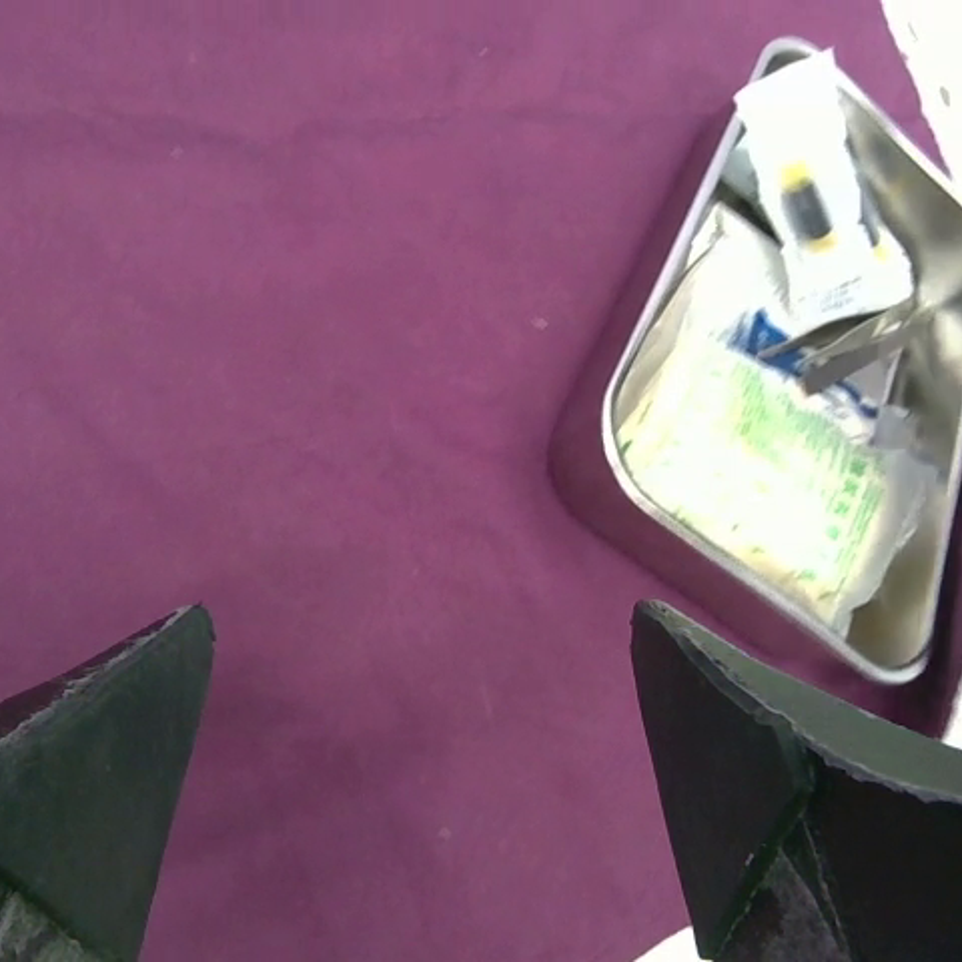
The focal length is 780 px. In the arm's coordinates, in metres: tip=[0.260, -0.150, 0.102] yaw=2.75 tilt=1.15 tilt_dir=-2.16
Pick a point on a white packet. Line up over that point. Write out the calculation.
White packet: at (846, 265)
Spot straight below the gripper: (311, 645)
Gap right in the image ≈ 0.224 m
Gap up in the image ≈ 0.169 m
Image right, in the arm's axes = (cos(yaw), sin(yaw)) = (cos(2.75), sin(2.75)) = (-0.924, 0.382)
Image up, in the arm's axes = (-sin(yaw), cos(yaw)) = (-0.382, -0.924)
Move = gap right × image right + gap up × image up = 0.224 × (-0.924, 0.382) + 0.169 × (-0.382, -0.924) = (-0.272, -0.071) m
Target = tip + move = (0.260, -0.150) + (-0.272, -0.071) = (-0.012, -0.221) m
Distance to move = √((-0.272)² + (-0.071)²) = 0.281 m
Lined up to begin with (within 0.02 m)? 0.281 ≥ 0.02, so no
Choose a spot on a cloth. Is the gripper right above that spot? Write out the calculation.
Cloth: at (209, 309)
Spot straight below the gripper: (311, 645)
Gap right in the image ≈ -0.038 m
Gap up in the image ≈ 0.099 m
Image right, in the arm's axes = (cos(yaw), sin(yaw)) = (cos(2.75), sin(2.75)) = (-0.924, 0.382)
Image up, in the arm's axes = (-sin(yaw), cos(yaw)) = (-0.382, -0.924)
Move = gap right × image right + gap up × image up = -0.038 × (-0.924, 0.382) + 0.099 × (-0.382, -0.924) = (-0.003, -0.106) m
Target = tip + move = (0.260, -0.150) + (-0.003, -0.106) = (0.257, -0.256) m
Distance to move = √((-0.003)² + (-0.106)²) = 0.106 m
Lined up (within 0.02 m)? 0.106 ≥ 0.02, so no
